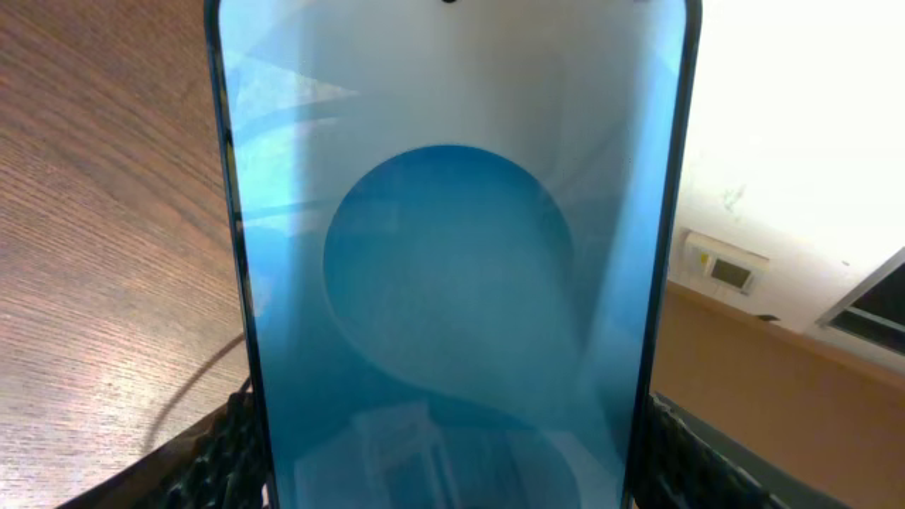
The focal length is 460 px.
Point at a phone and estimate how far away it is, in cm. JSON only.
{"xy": [454, 129], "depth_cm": 7.4}
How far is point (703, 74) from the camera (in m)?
0.484
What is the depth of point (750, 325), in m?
0.857
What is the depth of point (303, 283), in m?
0.079
